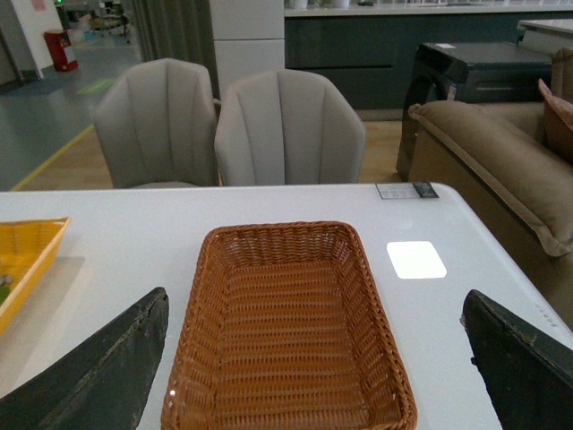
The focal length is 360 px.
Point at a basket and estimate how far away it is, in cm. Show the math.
Pixel: (192, 359)
Edges: (183, 326), (389, 326)
Span in the image = 389 - 183 = 206 px
True span ≈ 24.0 cm
Depth = focal length · true span / span in the image = 360 · 24.0 / 206 = 41.9 cm
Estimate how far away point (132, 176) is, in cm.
142.0
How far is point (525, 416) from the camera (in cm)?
7.7
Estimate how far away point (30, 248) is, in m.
0.623
